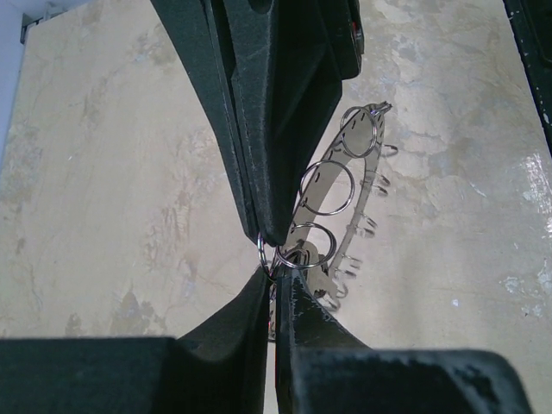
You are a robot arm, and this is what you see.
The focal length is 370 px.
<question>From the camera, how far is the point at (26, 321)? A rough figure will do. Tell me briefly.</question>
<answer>Roughly 481 mm from the viewpoint.</answer>
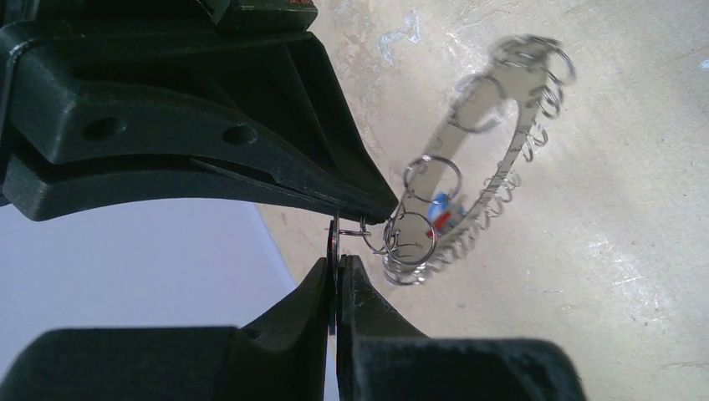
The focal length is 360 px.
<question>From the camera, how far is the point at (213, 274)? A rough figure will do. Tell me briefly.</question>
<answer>Roughly 637 mm from the viewpoint.</answer>
